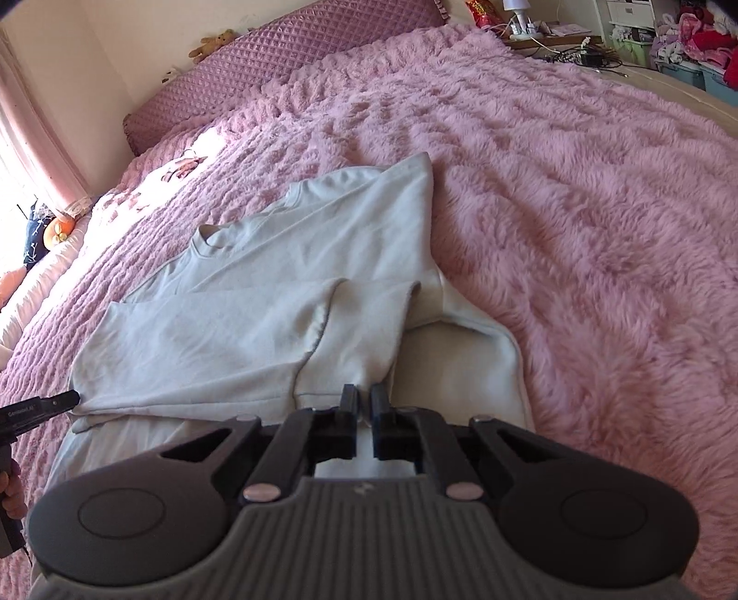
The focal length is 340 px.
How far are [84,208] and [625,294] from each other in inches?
79.44

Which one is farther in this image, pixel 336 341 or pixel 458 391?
pixel 336 341

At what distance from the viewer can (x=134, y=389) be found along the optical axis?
27.1 cm

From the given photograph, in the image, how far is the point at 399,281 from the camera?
8.68 inches

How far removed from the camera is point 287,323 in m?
0.239

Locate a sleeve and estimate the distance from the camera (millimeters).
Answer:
[360,333], 182 millimeters

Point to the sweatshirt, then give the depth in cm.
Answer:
(229,333), 27.0 cm

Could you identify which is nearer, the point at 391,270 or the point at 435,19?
the point at 391,270

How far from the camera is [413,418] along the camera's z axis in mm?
95

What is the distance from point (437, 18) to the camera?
1244 mm

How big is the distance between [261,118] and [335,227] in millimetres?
1302

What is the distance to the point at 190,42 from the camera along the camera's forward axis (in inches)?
59.14

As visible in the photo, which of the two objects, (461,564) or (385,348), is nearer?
(461,564)

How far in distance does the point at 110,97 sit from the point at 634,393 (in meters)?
2.741

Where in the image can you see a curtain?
[38, 138]

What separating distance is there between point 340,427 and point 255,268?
0.262 m

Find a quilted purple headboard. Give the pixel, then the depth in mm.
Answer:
(286, 59), 1456 mm

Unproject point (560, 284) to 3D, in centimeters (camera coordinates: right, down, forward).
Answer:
(11.1, -1.5, 17.5)

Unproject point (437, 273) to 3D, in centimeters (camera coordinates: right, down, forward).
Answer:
(4.6, -2.4, 21.8)

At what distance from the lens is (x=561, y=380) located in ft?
0.448

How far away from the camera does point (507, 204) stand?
24.1cm
